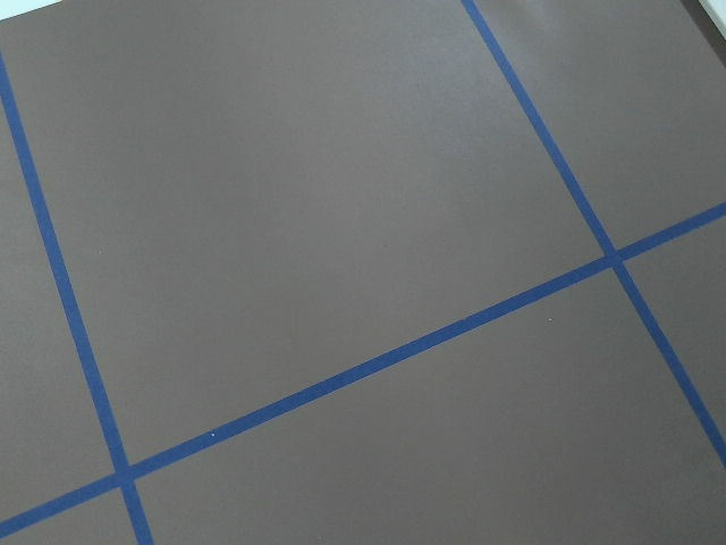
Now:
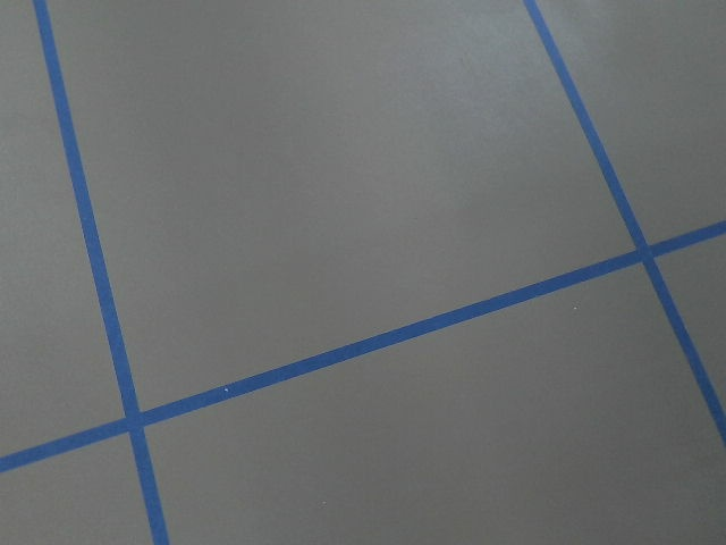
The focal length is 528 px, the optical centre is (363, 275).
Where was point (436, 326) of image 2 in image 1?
[415, 350]
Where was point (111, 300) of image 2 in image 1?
[92, 356]
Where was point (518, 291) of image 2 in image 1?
[493, 308]
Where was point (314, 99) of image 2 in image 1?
[276, 137]
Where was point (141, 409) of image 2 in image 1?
[130, 462]
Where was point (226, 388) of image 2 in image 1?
[213, 433]
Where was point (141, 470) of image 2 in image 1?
[135, 524]
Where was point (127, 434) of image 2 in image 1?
[118, 489]
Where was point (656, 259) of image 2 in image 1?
[625, 263]
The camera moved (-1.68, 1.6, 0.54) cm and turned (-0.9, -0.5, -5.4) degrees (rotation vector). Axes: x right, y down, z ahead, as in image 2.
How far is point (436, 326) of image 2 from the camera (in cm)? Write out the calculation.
In image 1: (415, 350)
Lens distortion: small
With the camera's turn undone = (415, 350) rotated by (0.9, 0.5, 5.4) degrees = (413, 346)
Shift in x = 413 - 436 = -23 px
Pixels from centre = 413 - 363 = 50 px
Depth = (focal length * move right - pixels from centre * move ahead) / shift = (528 * (-1.68) - 50 * 0.54) / (-23) = (-887.04 - 27) / (-23) = -914.04 / (-23) = 39.7 cm
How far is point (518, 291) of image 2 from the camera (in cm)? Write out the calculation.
In image 1: (493, 308)
Lens distortion: small
With the camera's turn undone = (493, 308) rotated by (0.9, 0.5, 5.4) degrees = (494, 312)
Shift in x = 494 - 518 = -24 px
Pixels from centre = 494 - 363 = 131 px
Depth = (focal length * move right - pixels from centre * move ahead) / shift = (528 * (-1.68) - 131 * 0.54) / (-24) = (-887.04 - 70.74) / (-24) = -957.78 / (-24) = 39.9 cm
